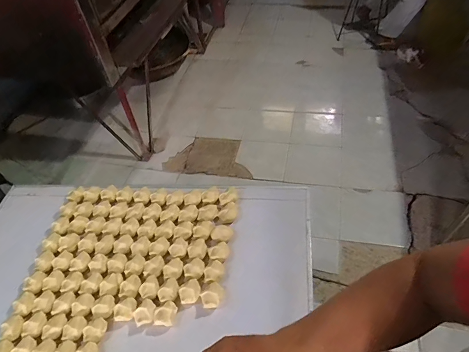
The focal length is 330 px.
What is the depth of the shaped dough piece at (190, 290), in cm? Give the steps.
Edge pixels: (190, 279), (190, 304)
Actual size ≈ 4.9 cm
Apparent size = 304 - 279 = 25 px
Distance from the camera = focal length · actual size / apparent size = 330 · 4.9 / 25 = 64.7 cm
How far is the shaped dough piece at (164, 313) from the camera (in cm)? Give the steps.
Edge pixels: (167, 301), (167, 326)
Actual size ≈ 4.8 cm
Apparent size = 326 - 301 = 25 px
Distance from the camera = focal length · actual size / apparent size = 330 · 4.8 / 25 = 63.4 cm
